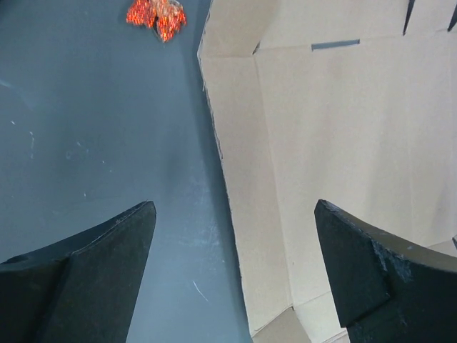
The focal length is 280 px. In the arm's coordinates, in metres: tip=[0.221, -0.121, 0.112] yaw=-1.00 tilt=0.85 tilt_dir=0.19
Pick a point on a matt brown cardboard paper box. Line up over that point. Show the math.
Matt brown cardboard paper box: at (348, 125)
Spot straight below the gripper: (191, 184)
Gap right in the picture: about 0.166 m
Gap up in the picture: about 0.053 m
Picture right, in the arm's axes = (cos(yaw), sin(yaw)) = (cos(-1.00), sin(-1.00)) = (0.540, -0.841)
Picture up, in the arm's axes = (-sin(yaw), cos(yaw)) = (0.841, 0.540)
Move = gap right * picture right + gap up * picture up = 0.166 * (0.540, -0.841) + 0.053 * (0.841, 0.540) = (0.134, -0.111) m
Target = tip + move = (0.221, -0.121) + (0.134, -0.111) = (0.355, -0.232) m
Length of the move = sqrt(0.134^2 + (-0.111)^2) = 0.174 m
Lined up before moving (within 0.02 m)? 0.174 >= 0.02, so no
